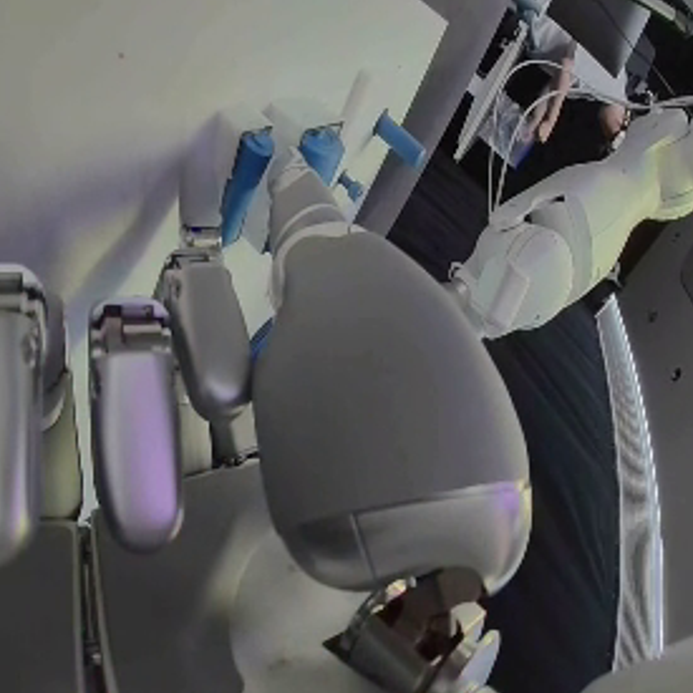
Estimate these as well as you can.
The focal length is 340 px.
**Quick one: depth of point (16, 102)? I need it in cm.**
About 4.3 cm.

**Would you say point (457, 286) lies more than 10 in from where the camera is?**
yes

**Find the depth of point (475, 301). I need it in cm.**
Approximately 34.1 cm.

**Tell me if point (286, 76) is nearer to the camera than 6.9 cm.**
no

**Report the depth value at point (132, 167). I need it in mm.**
It's roughly 88 mm from the lens.

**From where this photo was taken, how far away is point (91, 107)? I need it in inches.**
Looks like 2.5 in.

